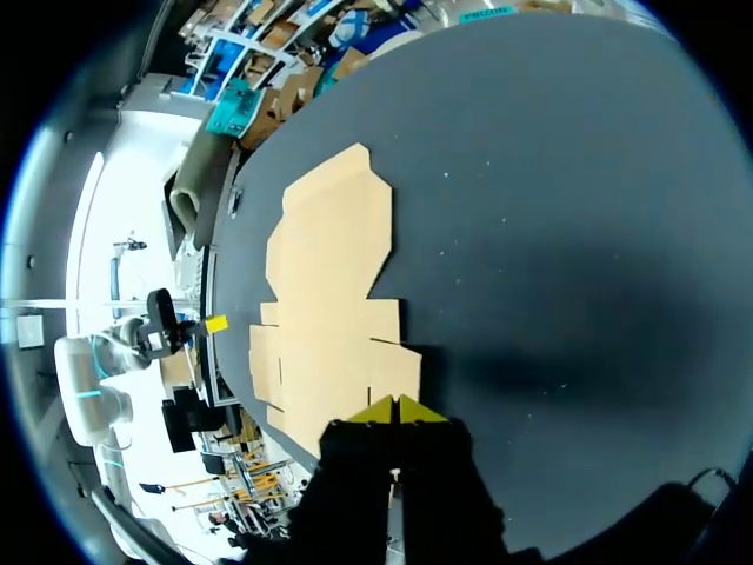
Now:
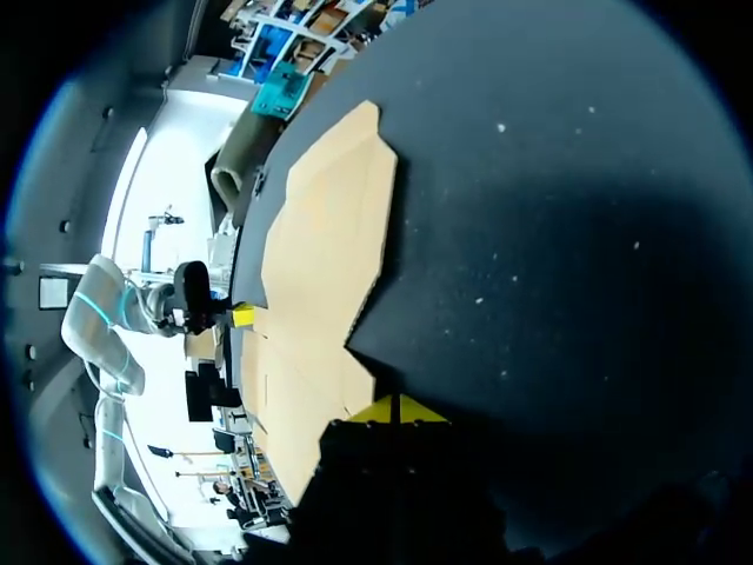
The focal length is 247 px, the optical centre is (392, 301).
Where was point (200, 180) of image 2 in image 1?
[158, 203]
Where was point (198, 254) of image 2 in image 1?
[161, 281]
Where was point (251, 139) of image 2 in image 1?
[207, 158]
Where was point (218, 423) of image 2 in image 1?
[201, 450]
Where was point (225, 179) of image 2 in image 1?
[184, 200]
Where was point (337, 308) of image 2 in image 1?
[356, 278]
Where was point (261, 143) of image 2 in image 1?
[217, 162]
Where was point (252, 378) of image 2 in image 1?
[262, 366]
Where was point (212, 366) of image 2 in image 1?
[188, 391]
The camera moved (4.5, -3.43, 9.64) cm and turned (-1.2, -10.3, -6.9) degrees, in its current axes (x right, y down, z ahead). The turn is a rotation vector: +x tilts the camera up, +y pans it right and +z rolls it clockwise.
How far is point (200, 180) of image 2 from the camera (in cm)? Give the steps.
Same point in image 1: (158, 203)
Lens distortion: too large to triangulate
Depth ≈ 207.6 cm
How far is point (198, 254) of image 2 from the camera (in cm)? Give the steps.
Same point in image 1: (161, 281)
Lens distortion: too large to triangulate
Depth ≈ 227.3 cm
